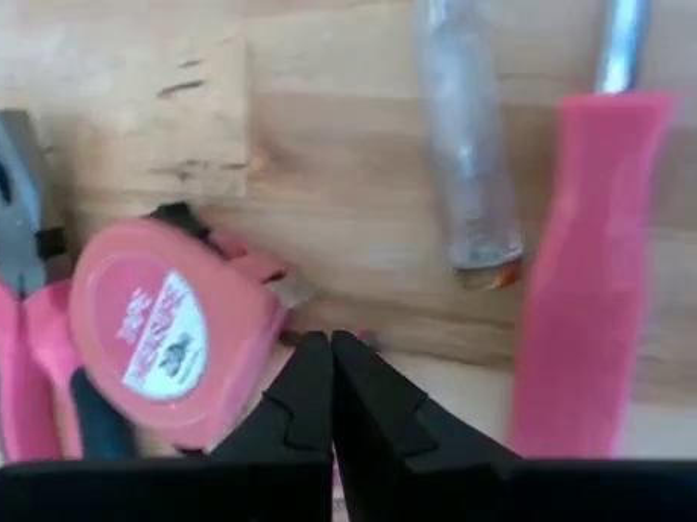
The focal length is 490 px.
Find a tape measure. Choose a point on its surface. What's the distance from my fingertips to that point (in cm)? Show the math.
Where the fingertips would meet: pixel (339, 356), depth ≈ 10.9 cm
Tape measure: pixel (179, 310), depth ≈ 12.0 cm
Ahead = object depth - fingertip depth = 12.0 - 10.9 = 1.1 cm
Right of the fingertips ≈ -3.8 cm
Down from the fingertips ≈ -0.9 cm
Total distance = √(ahead² + right² + down²) = √(1.1² + (-3.8)² + (-0.9)²) = 4.1 cm
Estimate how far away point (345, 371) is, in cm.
8.5
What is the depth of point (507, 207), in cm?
10.3
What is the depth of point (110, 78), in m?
0.14
